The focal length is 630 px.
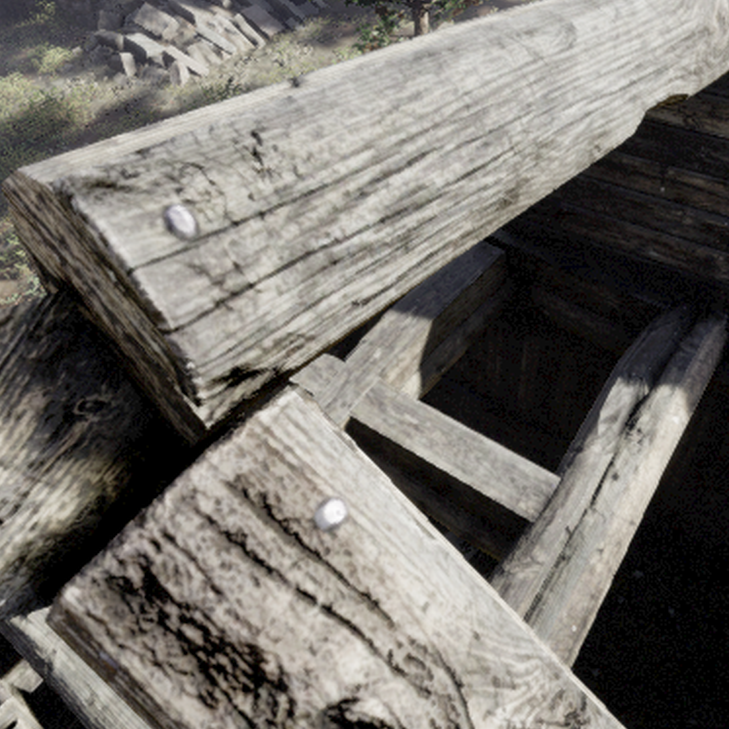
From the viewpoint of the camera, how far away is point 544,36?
129 centimetres

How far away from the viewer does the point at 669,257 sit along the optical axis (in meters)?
5.06

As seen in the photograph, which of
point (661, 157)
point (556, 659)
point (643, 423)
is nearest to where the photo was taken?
point (556, 659)

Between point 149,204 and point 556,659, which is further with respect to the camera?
point 556,659

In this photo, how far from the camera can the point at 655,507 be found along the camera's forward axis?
296 inches

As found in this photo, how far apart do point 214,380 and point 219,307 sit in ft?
0.32

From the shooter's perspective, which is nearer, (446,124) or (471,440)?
(446,124)

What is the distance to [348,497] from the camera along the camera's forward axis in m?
0.90

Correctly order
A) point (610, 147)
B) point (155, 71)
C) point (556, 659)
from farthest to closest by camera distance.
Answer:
point (155, 71)
point (610, 147)
point (556, 659)

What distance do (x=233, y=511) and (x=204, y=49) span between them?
18.6m

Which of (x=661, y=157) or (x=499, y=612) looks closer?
(x=499, y=612)

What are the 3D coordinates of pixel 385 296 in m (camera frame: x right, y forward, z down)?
(0.04, 1.05, -0.12)

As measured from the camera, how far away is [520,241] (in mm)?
5926

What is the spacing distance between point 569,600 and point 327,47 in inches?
646

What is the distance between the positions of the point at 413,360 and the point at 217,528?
449cm

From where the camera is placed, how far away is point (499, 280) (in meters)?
5.99

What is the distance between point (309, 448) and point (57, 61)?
21.4 meters

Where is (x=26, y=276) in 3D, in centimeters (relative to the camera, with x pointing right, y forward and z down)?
(-618, 1265, -172)

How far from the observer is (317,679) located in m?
0.80

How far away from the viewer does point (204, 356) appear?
834 millimetres

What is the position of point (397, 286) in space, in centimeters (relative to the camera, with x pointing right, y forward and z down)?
(6, 106, -14)

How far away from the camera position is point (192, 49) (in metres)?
16.8

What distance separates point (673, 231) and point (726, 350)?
1174 millimetres
